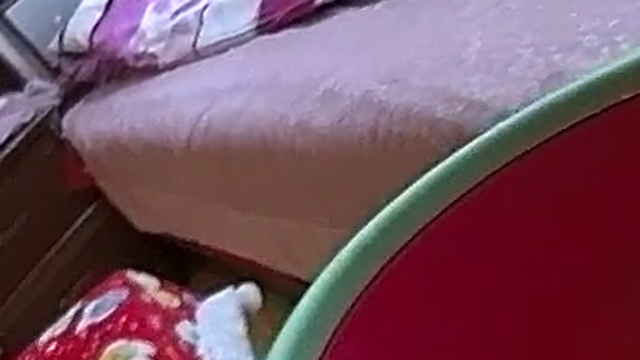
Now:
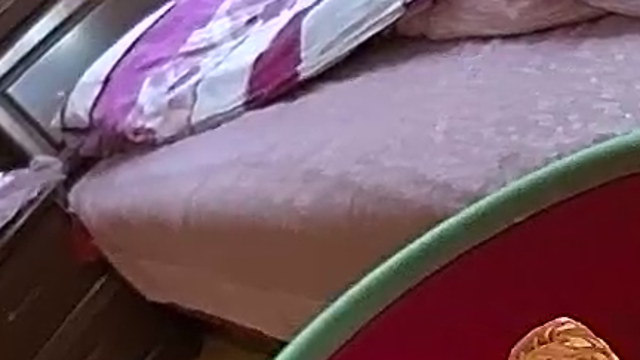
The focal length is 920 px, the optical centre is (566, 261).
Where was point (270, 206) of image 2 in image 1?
[283, 127]
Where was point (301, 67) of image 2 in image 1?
out of view
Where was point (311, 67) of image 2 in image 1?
out of view
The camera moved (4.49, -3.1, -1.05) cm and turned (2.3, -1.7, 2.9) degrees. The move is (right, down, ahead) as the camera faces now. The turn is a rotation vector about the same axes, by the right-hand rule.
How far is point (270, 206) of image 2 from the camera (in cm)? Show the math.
Same point in image 1: (283, 127)
Lens distortion: too large to triangulate
Depth ~ 101.3 cm
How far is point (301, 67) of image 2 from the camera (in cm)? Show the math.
Same point in image 1: out of view, so can't triangulate
Depth ~ 116.4 cm
